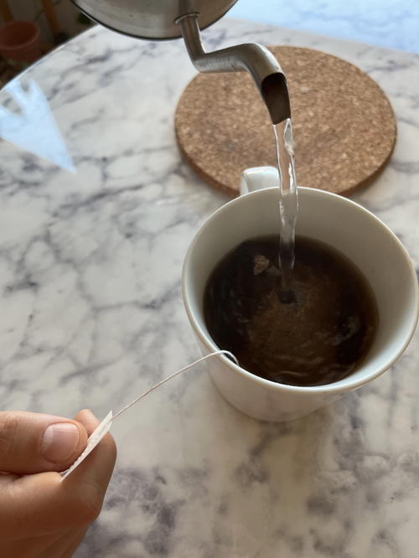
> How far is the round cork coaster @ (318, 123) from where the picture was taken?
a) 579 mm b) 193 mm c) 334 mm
a) 579 mm
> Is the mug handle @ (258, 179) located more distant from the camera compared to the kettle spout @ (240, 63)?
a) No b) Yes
b) Yes
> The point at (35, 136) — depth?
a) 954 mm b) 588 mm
b) 588 mm
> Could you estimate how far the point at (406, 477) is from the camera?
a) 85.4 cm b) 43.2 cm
b) 43.2 cm
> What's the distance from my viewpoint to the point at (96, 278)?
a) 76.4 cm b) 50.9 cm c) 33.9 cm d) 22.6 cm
b) 50.9 cm
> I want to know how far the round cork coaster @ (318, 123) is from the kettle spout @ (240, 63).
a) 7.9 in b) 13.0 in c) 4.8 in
a) 7.9 in
